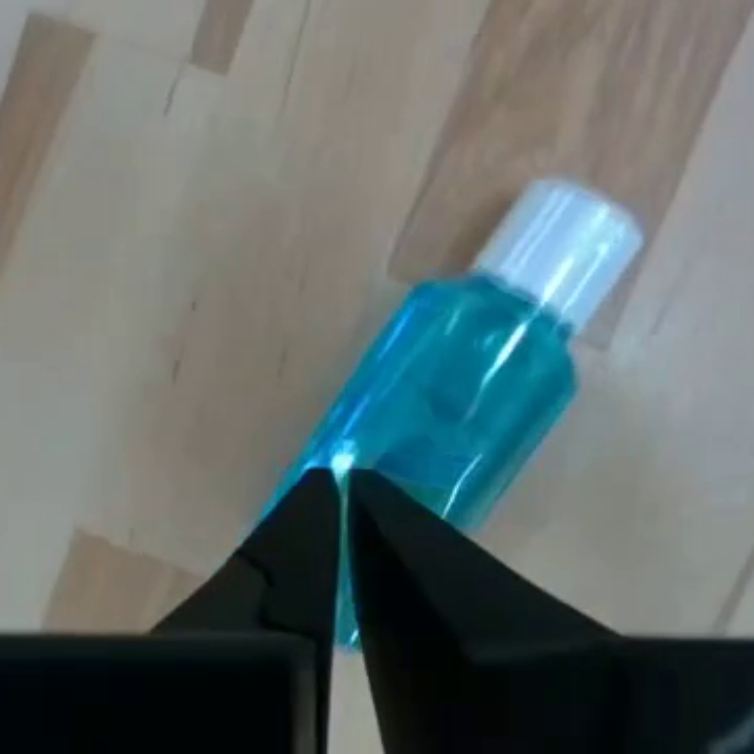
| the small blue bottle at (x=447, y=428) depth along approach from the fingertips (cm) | 1.6 |
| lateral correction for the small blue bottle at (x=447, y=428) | right |
